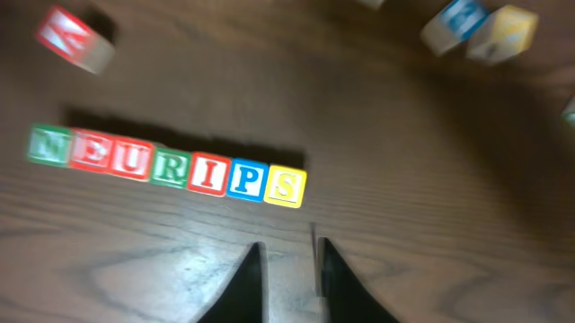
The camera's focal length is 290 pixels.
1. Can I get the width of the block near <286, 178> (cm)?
2.9 cm
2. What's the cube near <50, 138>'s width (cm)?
2.9 cm
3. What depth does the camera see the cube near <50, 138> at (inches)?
8.4 in
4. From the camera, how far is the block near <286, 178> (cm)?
22.7 cm
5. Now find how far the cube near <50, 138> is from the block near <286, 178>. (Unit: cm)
17.8 cm
